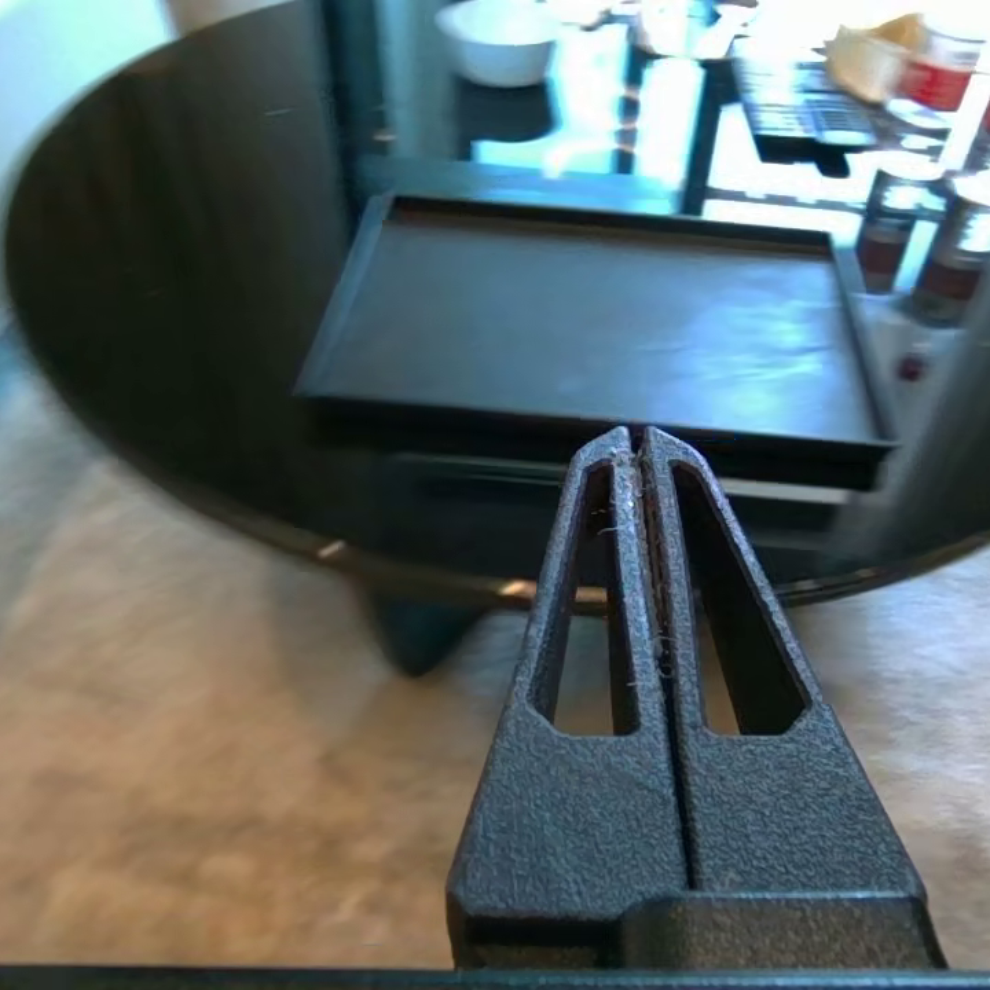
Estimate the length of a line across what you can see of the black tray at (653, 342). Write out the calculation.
Real size ≈ 35.1 cm
Opposite edges: (325, 316), (867, 360)
Size in the image = √((867 − 325)² + (360 − 316)²) = 544 px
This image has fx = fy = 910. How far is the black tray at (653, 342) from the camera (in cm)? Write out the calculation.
Depth = focal length × real size / size in the image = 910 × 35.1 / 544 = 58.7 cm
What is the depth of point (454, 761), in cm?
86.2
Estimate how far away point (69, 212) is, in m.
0.664
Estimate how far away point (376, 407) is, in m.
0.521
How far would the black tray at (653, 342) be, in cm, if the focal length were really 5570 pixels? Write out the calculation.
Depth = focal length × real size / size in the image = 5570 × 35.1 / 544 = 359.4 cm
